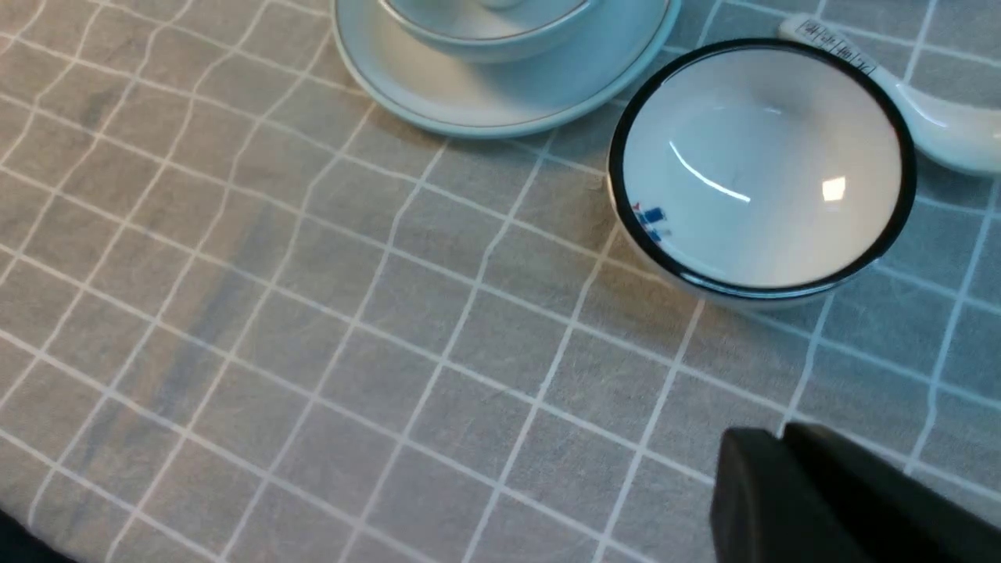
Would you mind estimating how wide the bowl seen at (762, 177) is in millimetres?
=> 114mm
If I'm looking through this camera, how far away is the pale plate seen at (460, 98) in millimetres?
=> 356mm
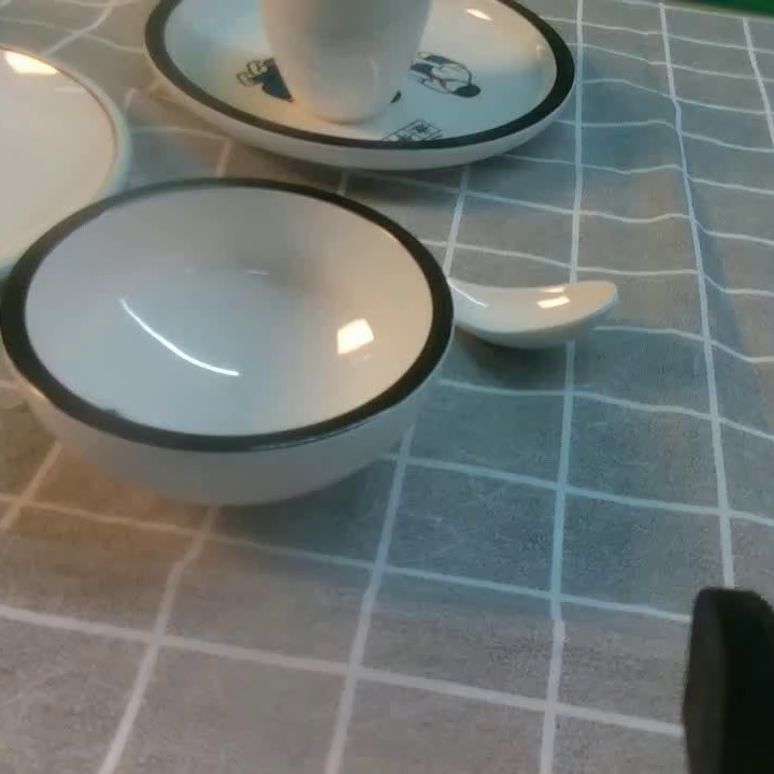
If I'm looking through this camera, how far away is the pale plate seen at (489, 79) in millimetres?
=> 462mm
